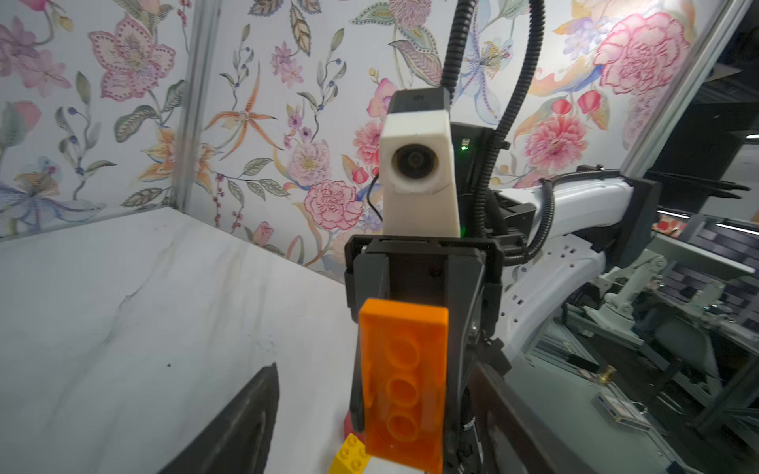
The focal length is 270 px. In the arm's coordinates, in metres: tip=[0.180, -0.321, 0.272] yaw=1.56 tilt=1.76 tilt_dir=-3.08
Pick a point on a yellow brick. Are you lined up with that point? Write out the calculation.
Yellow brick: at (352, 458)
Going straight down, the gripper lands at: (376, 381)
Offset right in the picture ~ 0.051 m (as if seen from straight overhead; perspective puts the point's pixel left of the landing spot)
Offset up in the picture ~ 0.136 m (as if seen from straight overhead; perspective puts the point's pixel below the landing spot)
Picture right, in the arm's axes = (cos(yaw), sin(yaw)) = (cos(1.56), sin(1.56)) = (0.011, 1.000)
Picture up, in the arm's axes = (-sin(yaw), cos(yaw)) = (-1.000, 0.011)
Move = offset right * picture right + offset up * picture up = 0.051 * (0.011, 1.000) + 0.136 * (-1.000, 0.011) = (-0.135, 0.052) m
Target = tip + move = (0.180, -0.321) + (-0.135, 0.052) = (0.045, -0.269) m
Distance to move = sqrt((-0.135)**2 + 0.052**2) = 0.145 m
Lined up (within 0.02 m)? 0.145 >= 0.02, so no
